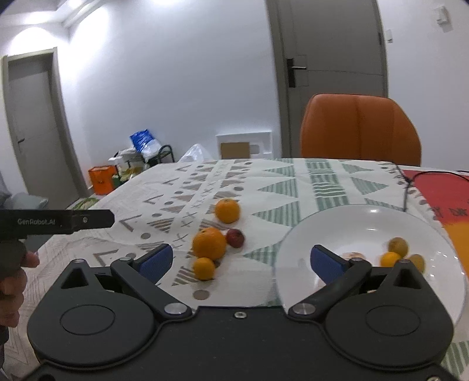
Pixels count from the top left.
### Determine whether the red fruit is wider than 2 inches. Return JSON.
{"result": false}

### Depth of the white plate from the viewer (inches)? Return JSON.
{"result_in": 9.6}

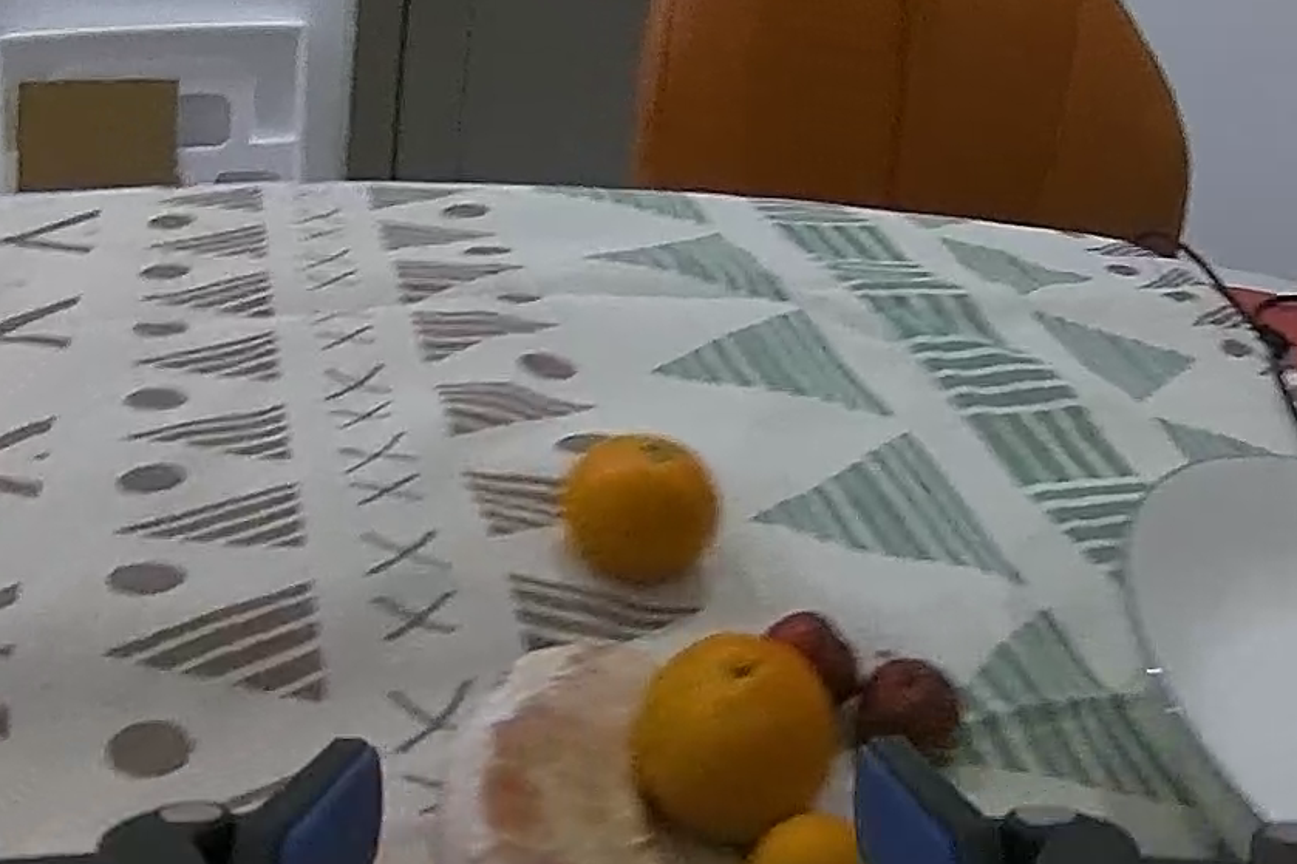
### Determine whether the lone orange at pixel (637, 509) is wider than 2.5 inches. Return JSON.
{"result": false}

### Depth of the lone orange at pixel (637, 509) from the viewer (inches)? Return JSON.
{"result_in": 11.0}

